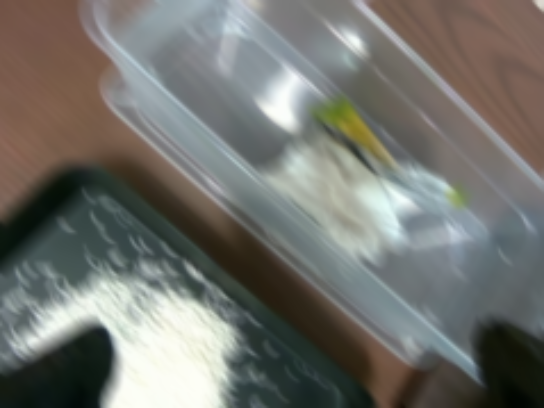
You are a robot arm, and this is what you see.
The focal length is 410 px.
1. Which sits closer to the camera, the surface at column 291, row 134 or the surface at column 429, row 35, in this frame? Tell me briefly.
The surface at column 291, row 134.
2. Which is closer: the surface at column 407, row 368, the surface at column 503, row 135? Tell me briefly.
The surface at column 407, row 368, I think.
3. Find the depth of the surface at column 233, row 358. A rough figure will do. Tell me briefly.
12 inches or so.
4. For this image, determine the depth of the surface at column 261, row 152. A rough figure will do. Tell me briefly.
Roughly 13 inches.
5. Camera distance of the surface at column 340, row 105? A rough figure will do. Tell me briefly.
The depth is 12 inches.
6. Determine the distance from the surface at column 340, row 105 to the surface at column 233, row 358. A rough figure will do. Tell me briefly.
It's about 8 inches.
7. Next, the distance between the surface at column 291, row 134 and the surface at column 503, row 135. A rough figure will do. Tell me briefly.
roughly 9 inches
